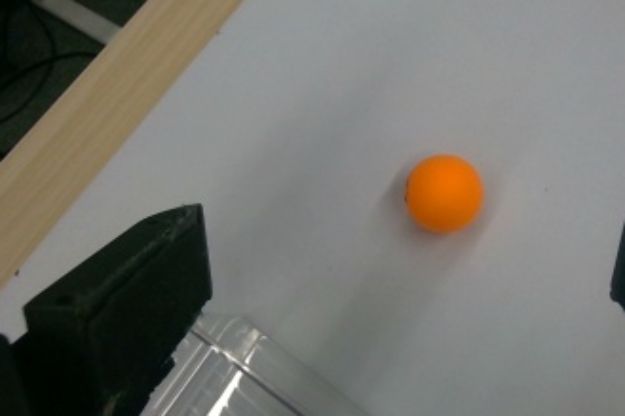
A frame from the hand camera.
the orange ball @ (x=445, y=187) measured width: 39 mm.
camera-to-orange ball @ (x=445, y=187) distance: 201 mm.
